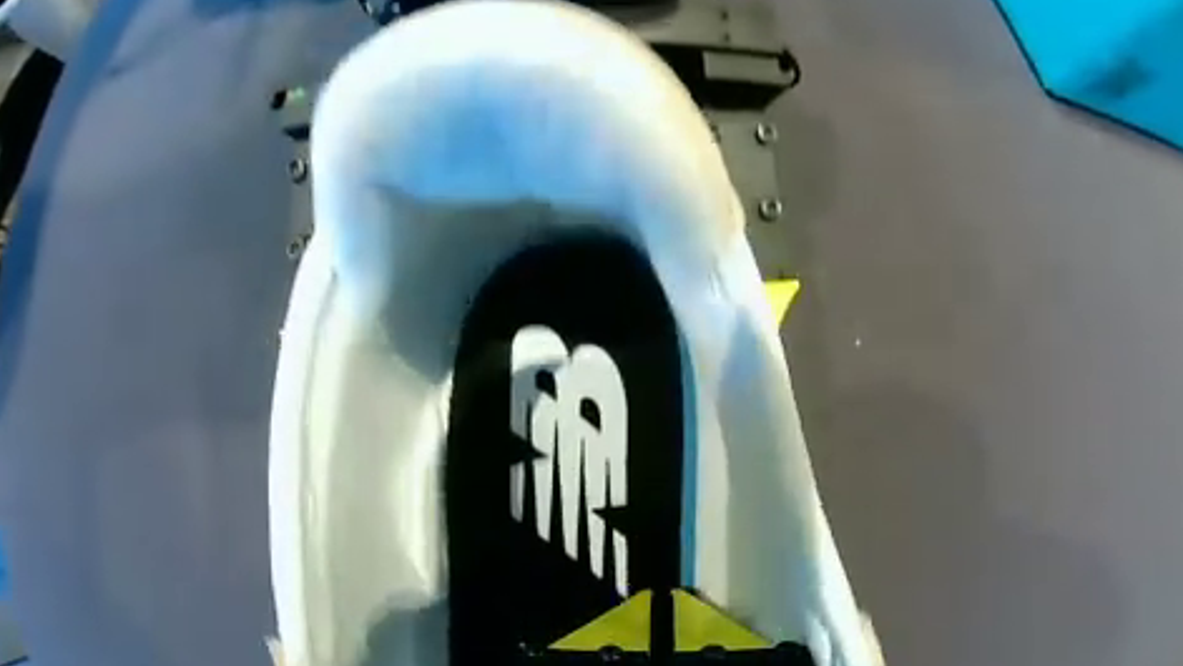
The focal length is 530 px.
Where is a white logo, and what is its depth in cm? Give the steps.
Position in the image: (571, 420)
Edge pixels: (531, 459), (624, 459)
Span in pixels = 624 - 531 = 93 px
Actual span ~ 2.1 cm
Distance from the camera = focal length * actual span / span in pixels = 530 * 2.1 / 93 = 12.0 cm
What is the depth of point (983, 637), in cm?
16.9
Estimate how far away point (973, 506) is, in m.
0.172
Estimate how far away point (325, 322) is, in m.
0.066
